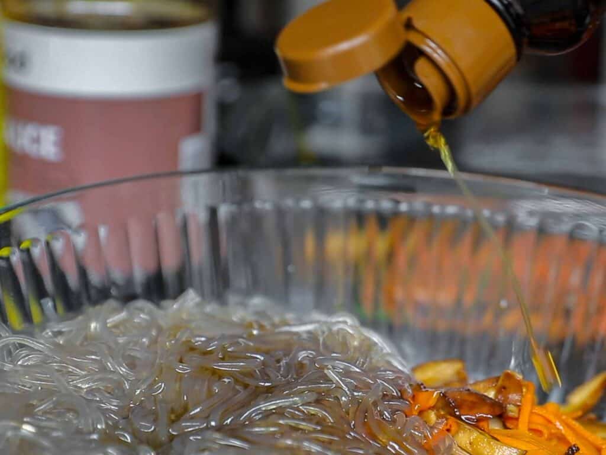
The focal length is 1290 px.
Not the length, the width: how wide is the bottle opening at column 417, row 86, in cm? 2.1
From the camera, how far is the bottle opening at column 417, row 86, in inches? 13.9
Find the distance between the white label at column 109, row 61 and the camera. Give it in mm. 478
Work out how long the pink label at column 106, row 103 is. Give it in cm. 7.9
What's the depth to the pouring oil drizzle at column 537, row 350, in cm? 39.4
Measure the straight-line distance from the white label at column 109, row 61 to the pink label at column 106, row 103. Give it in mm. 16
